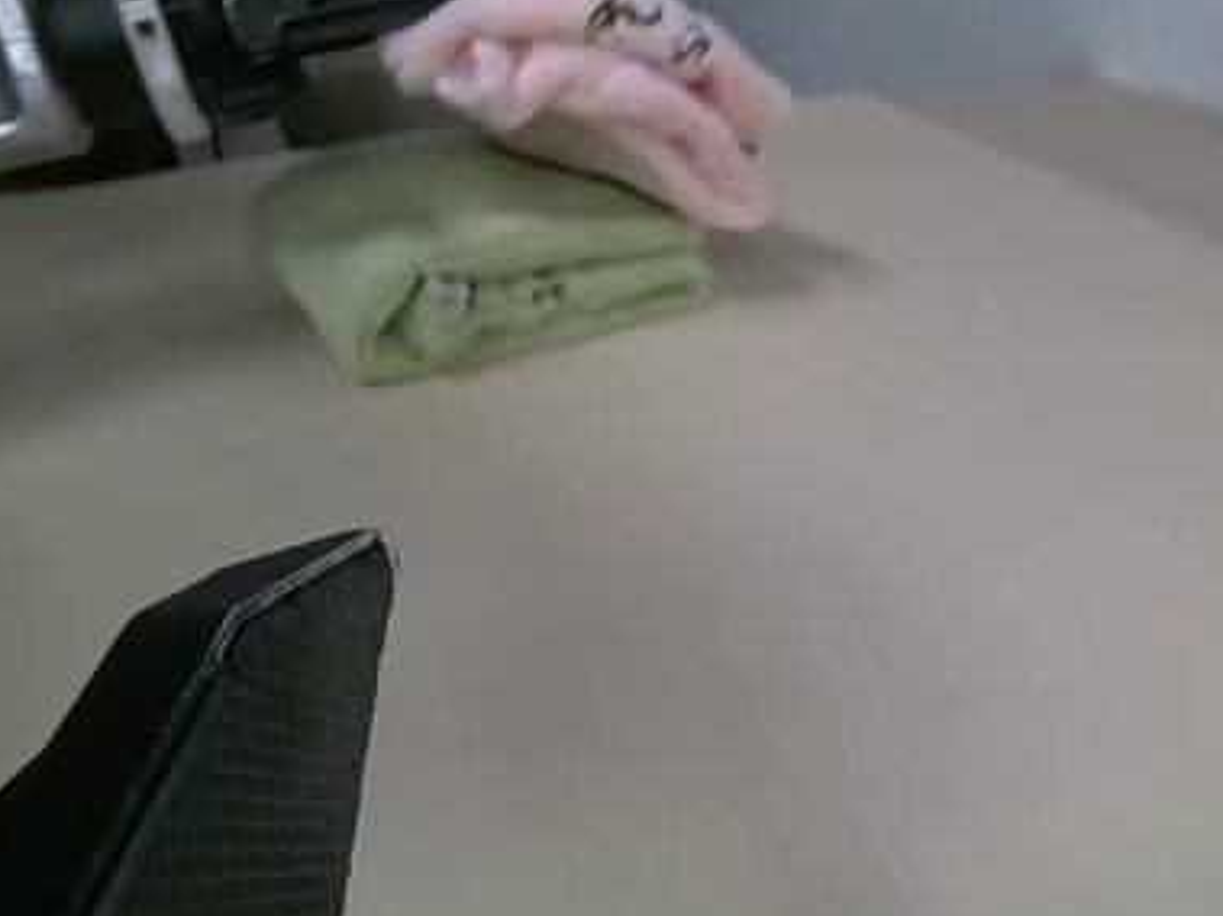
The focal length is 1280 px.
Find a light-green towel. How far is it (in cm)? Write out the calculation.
Pixel: (434, 256)
Endpoints: (291, 290), (641, 197)
Size in the image = √((641 − 291)² + (290 − 197)²) = 362 px
Real size ≈ 14.0 cm
Depth = focal length × real size / size in the image = 1280 × 14.0 / 362 = 49.5 cm
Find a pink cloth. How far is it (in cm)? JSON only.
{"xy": [569, 56], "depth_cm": 44.5}
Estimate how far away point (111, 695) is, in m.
0.069
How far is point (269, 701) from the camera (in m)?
0.075
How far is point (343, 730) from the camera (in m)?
0.089
